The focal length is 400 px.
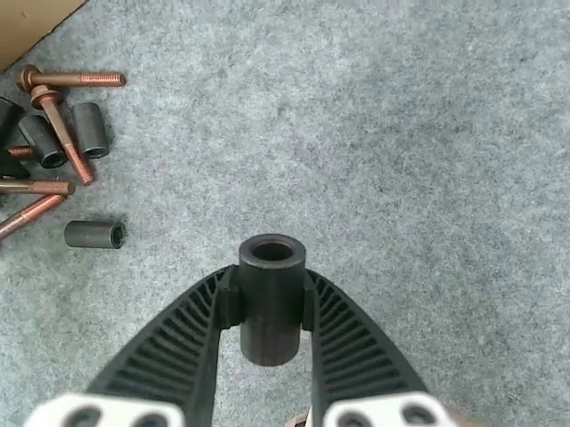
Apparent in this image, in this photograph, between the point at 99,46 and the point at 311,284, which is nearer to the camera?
the point at 311,284

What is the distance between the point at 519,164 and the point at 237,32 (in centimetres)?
19.6

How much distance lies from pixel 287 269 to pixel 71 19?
0.944 feet

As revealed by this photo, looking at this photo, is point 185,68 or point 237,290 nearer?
point 237,290

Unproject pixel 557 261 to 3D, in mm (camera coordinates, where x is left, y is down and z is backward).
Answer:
(-148, 27, -226)

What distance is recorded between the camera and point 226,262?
0.258m

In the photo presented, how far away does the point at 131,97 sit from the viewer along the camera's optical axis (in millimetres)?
280

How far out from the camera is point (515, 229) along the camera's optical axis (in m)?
0.231

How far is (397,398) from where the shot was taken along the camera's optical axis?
0.078m

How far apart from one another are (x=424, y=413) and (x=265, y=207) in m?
0.192

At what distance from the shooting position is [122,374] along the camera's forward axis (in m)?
0.082

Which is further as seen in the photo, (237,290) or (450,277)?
(450,277)

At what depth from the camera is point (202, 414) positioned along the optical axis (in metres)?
0.083

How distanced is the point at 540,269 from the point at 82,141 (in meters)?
0.291

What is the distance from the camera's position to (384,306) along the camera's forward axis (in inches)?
9.43

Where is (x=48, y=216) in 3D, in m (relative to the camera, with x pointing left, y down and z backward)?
(0.171, 0.002, -0.282)

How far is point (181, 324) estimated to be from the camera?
10.0 cm

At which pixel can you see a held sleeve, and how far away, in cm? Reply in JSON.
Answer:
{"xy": [272, 311], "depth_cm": 12.1}
